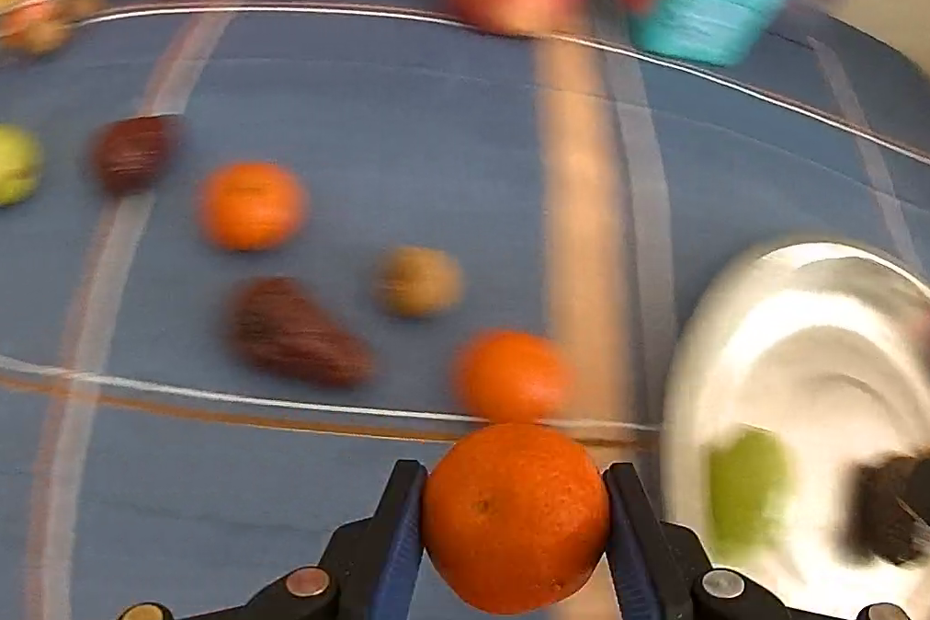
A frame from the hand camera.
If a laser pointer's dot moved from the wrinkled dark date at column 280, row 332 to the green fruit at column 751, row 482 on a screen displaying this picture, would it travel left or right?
right
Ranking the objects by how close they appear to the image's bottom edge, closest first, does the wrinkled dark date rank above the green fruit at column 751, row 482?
no
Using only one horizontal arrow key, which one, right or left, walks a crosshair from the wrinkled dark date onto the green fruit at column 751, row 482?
right
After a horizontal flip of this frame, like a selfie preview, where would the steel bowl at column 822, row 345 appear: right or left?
left
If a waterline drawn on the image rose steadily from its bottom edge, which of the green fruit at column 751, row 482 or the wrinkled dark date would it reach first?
the green fruit
